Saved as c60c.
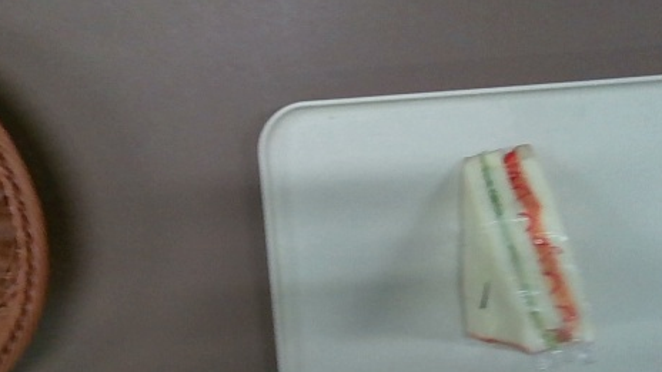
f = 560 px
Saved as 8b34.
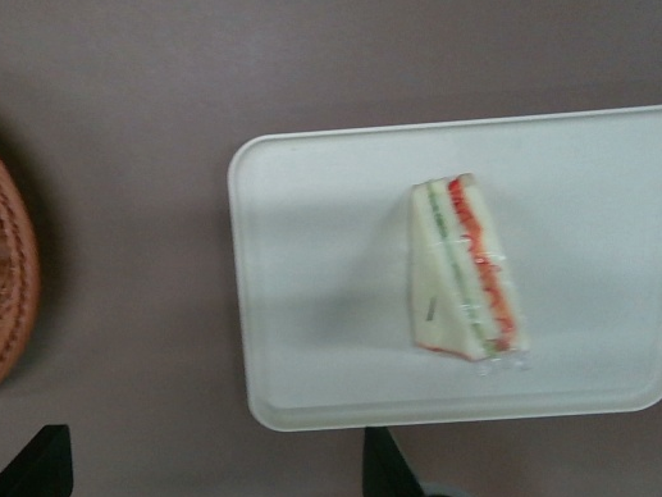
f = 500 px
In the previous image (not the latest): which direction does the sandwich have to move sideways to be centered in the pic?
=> left
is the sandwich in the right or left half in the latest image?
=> right
